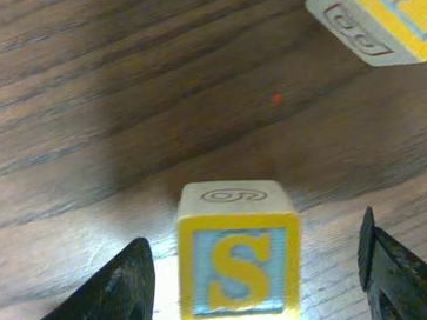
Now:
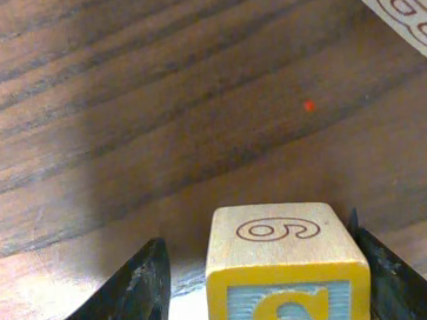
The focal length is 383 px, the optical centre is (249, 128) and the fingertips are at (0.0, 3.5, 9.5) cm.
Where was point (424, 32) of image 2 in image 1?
[360, 42]
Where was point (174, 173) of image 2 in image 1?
[168, 152]
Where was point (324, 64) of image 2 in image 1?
[287, 66]
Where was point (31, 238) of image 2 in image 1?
[45, 207]
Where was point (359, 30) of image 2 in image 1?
[314, 39]
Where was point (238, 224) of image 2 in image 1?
[203, 192]
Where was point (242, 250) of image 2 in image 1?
[205, 207]
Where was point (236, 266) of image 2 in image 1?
[199, 215]
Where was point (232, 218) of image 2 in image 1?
[199, 189]
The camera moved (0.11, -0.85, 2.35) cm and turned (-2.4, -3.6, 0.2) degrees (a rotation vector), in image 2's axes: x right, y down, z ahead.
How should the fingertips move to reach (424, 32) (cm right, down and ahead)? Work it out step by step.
In image 1: (360, 42)
Lens distortion: small
With the camera's turn undone = (360, 42) rotated by (2.4, 3.6, -0.2) degrees = (388, 23)
Disparity in x = 388 − 424 = -36 px
Pixels from centre = 388 − 249 = 139 px
Depth = (focal length × move right − pixels from centre × move ahead) ÷ disparity = (383 × 0.11 − 139 × 2.35) ÷ (-36) = (42.13 − 326.65) ÷ (-36) = -284.52 ÷ (-36) = 7.9 cm
Right of the camera = (x − centre x) × depth ÷ focal length = (424 − 249) × 7.9 ÷ 383 = 3.6 cm
Down from the camera = (y − centre y) × depth ÷ focal length = (32 − 128) × 7.9 ÷ 383 = -2.0 cm
Offset = (right, down, depth) − fingertips = (3.6, -2.0, 7.9) − (0.0, 3.5, 9.5) = (3.6, -5.5, -1.6) cm
Would the fingertips close on that exact spot? no
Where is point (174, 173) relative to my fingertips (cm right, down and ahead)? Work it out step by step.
In image 1: (168, 152)
Lens distortion: small
With the camera's turn undone = (168, 152) rotated by (2.4, 3.6, -0.2) degrees = (193, 136)
Disparity in y = 136 − 173 = -37 px
Pixels from centre = 136 − 128 = 8 px
Depth = (focal length × move down − pixels from centre × move ahead) ÷ disparity = (383 × (-0.85) − 8 × 2.35) ÷ (-37) = (-325.55 − 18.8) ÷ (-37) = -344.35 ÷ (-37) = 9.3 cm
Right of the camera = (x − centre x) × depth ÷ focal length = (174 − 249) × 9.3 ÷ 383 = -1.8 cm
Down from the camera = (y − centre y) × depth ÷ focal length = (173 − 128) × 9.3 ÷ 383 = 1.1 cm
Offset = (right, down, depth) − fingertips = (-1.8, 1.1, 9.3) − (0.0, 3.5, 9.5) = (-1.8, -2.4, -0.2) cm
Would the fingertips close on that exact spot? no
